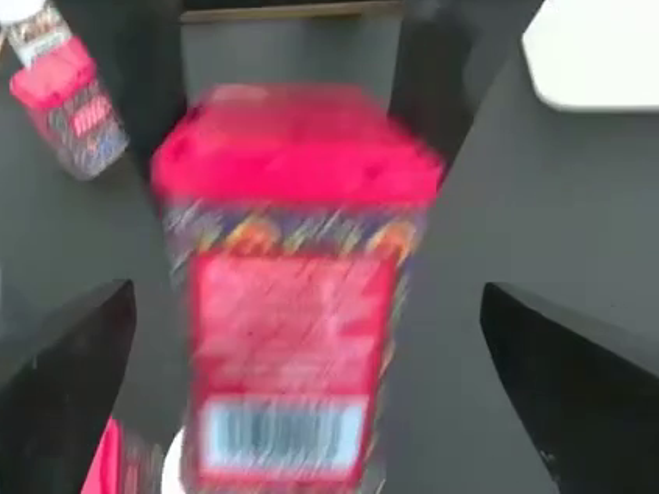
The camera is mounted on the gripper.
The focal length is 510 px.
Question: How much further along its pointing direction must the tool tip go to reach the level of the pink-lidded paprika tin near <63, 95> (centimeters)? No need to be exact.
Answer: I'd say 26 cm.

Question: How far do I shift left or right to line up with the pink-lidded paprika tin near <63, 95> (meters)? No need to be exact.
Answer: Probably 0.15 m to the left.

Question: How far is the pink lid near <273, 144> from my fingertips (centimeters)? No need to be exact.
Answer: Approximately 4 cm.

